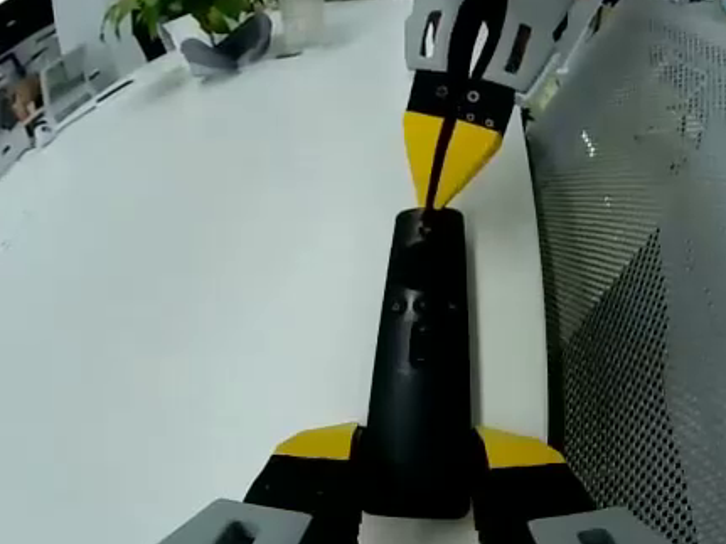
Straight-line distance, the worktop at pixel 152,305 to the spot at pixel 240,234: 74 millimetres.
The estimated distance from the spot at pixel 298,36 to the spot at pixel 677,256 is 628 millimetres.
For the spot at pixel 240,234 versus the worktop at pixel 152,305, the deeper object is the spot at pixel 240,234.
